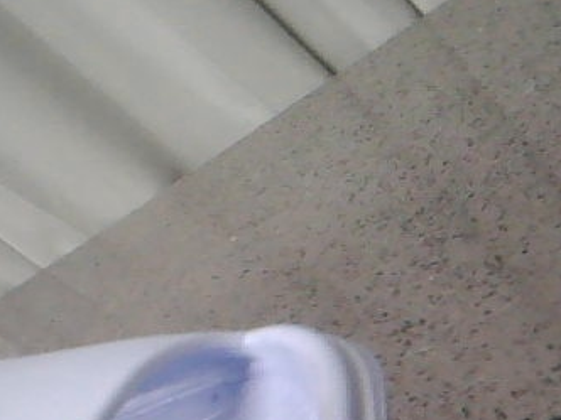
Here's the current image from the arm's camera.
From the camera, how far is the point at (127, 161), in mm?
The distance from the camera to the point at (127, 161) is 664 millimeters.
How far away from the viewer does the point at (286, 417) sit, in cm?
Looking through the camera, the point at (286, 417) is about 17.6 centimeters away.
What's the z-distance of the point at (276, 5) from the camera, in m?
From the lens, the point at (276, 5) is about 0.541 meters away.
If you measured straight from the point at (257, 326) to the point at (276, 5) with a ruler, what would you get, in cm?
Going straight from the point at (257, 326) to the point at (276, 5) covers 23.0 centimeters.
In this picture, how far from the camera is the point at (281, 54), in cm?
The z-distance from the camera to the point at (281, 54) is 55.7 centimeters.
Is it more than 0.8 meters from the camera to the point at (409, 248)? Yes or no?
no
